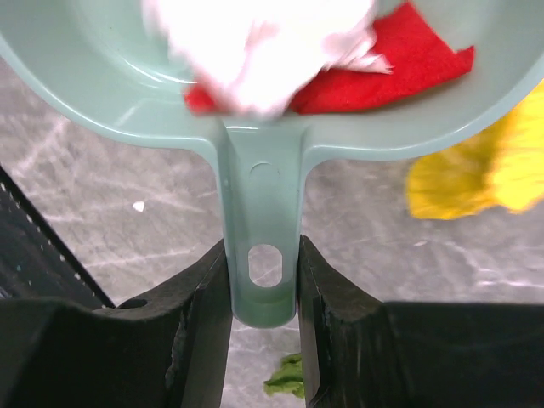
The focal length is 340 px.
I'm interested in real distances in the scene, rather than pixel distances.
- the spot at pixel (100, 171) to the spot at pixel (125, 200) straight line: 30mm.
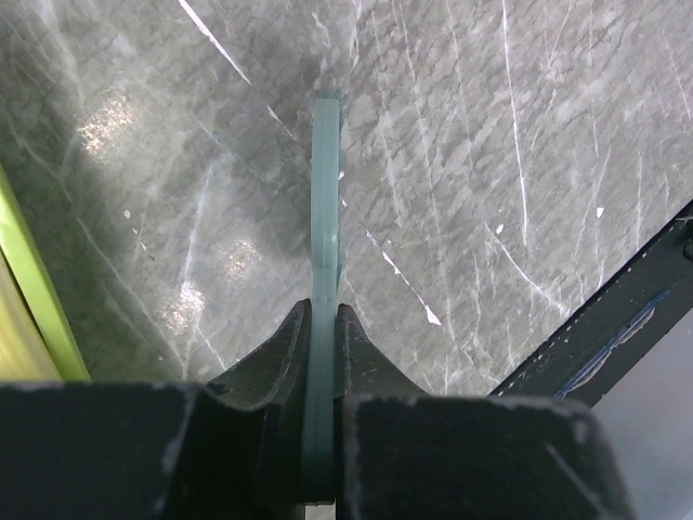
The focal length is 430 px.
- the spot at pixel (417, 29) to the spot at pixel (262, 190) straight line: 139mm.
